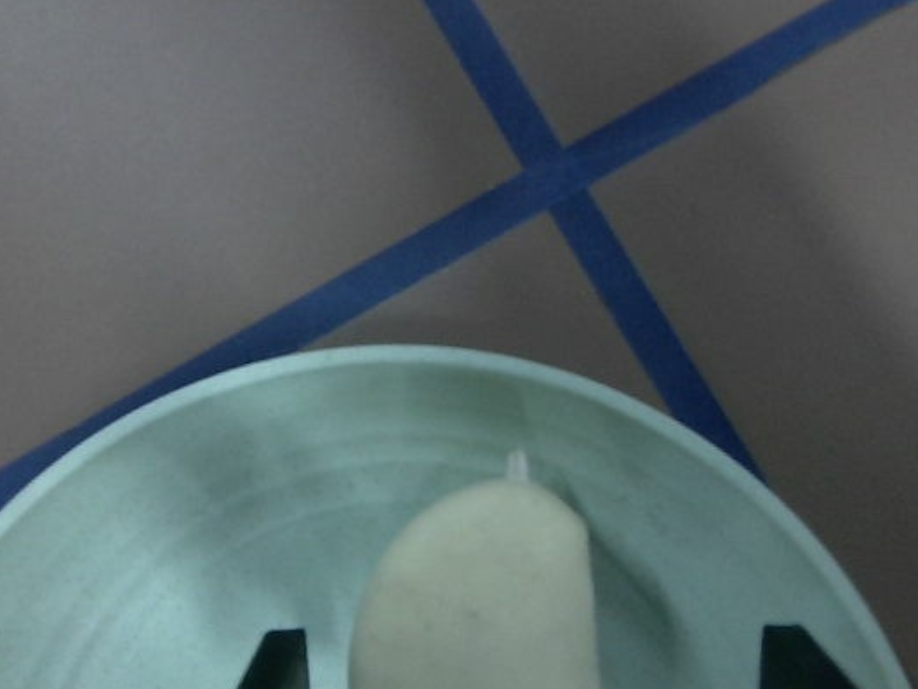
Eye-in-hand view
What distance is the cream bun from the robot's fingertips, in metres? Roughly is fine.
0.03
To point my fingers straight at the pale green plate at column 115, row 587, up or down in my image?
up
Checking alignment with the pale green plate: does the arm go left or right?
left
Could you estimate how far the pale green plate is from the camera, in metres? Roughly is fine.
0.16
